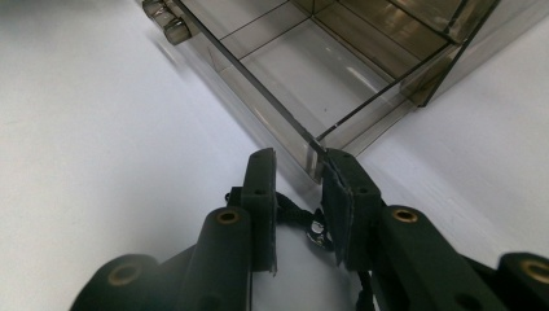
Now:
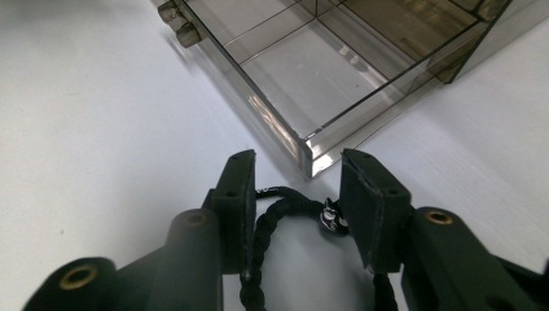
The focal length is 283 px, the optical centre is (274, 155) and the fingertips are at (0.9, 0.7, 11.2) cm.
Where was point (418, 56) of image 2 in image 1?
[398, 73]
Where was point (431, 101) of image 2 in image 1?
[404, 127]
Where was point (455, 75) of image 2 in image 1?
[429, 97]
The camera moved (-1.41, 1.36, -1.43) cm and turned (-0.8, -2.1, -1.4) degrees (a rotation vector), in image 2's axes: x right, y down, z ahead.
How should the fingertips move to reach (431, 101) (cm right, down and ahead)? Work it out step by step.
Same point in image 1: (404, 127)
Lens distortion: small
Corrected for the turn = (404, 127) rotated by (0.8, 2.1, 1.4) degrees = (418, 126)
Shift in y = 126 - 101 = 25 px
Pixels from centre = 126 - 155 = -29 px
Depth = (focal length · move down - pixels from centre · move ahead) / shift = (283 · 1.36 - (-29) · (-1.43)) / 25 = (384.88 - 41.47) / 25 = 343.41 / 25 = 13.7 cm
Right of the camera = (x - centre x) · depth / focal length = (431 - 274) · 13.7 / 283 = 7.6 cm
Down from the camera = (y - centre y) · depth / focal length = (101 - 155) · 13.7 / 283 = -2.6 cm
From the fingertips = (right, down, depth) - fingertips = (7.6, -2.6, 13.7) - (0.9, 0.7, 11.2) = (6.7, -3.3, 2.5) cm
Between the fingers? no
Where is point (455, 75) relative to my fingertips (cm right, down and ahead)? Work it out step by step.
Same point in image 1: (429, 97)
Lens distortion: small
Corrected for the turn = (429, 97) rotated by (0.8, 2.1, 1.4) degrees = (445, 96)
Shift in y = 96 - 75 = 21 px
Pixels from centre = 96 - 155 = -59 px
Depth = (focal length · move down - pixels from centre · move ahead) / shift = (283 · 1.36 - (-59) · (-1.43)) / 21 = (384.88 - 84.37) / 21 = 300.51 / 21 = 14.3 cm
Right of the camera ≈ 9.3 cm
Down from the camera ≈ -4.1 cm
From the fingertips = (right, down, depth) - fingertips = (9.3, -4.1, 14.3) - (0.9, 0.7, 11.2) = (8.4, -4.8, 3.1) cm
Between the fingers? no
